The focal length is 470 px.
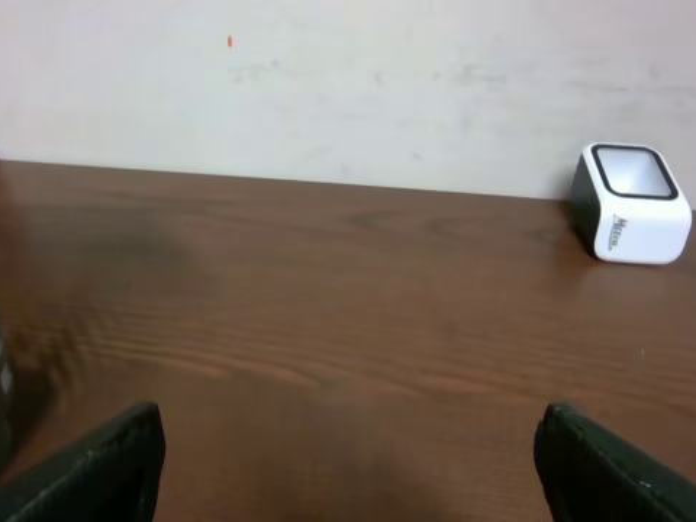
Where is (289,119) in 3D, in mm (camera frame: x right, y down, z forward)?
(-74, -178, 592)

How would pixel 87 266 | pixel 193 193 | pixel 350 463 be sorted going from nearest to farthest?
pixel 350 463 → pixel 87 266 → pixel 193 193

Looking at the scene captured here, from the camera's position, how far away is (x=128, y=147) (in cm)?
63.3

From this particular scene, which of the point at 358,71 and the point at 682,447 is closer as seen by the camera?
the point at 682,447

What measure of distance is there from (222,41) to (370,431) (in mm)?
475

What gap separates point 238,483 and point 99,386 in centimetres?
12.8

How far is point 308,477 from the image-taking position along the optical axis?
0.266 m

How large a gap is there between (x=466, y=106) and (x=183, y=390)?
1.451 feet

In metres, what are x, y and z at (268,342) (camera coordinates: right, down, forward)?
(-0.060, 0.063, 0.361)

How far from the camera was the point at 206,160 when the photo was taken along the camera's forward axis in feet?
2.073

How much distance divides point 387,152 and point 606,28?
27.2 centimetres

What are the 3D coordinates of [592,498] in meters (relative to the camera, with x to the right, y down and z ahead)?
(0.040, 0.038, 0.076)

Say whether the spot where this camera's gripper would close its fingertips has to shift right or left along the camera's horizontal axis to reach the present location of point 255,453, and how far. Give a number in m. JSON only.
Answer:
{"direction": "left", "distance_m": 0.054}

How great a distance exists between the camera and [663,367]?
35.2 centimetres

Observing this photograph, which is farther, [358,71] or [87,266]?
[358,71]

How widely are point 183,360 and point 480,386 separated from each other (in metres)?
0.214

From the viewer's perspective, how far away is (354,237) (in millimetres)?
507

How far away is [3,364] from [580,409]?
354mm

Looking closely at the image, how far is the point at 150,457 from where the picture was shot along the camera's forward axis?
9.0 centimetres

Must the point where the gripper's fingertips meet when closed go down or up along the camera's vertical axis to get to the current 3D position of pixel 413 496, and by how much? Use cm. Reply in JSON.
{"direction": "down", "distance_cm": 9.6}

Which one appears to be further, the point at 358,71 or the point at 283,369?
the point at 358,71

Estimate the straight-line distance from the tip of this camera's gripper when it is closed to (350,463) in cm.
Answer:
19.9

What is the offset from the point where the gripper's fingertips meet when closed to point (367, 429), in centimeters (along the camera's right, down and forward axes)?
(1.3, 7.2, 20.0)

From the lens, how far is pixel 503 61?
529 millimetres

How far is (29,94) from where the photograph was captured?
0.607 meters

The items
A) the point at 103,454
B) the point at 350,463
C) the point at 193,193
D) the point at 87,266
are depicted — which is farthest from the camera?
the point at 193,193

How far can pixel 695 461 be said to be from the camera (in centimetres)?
28.2
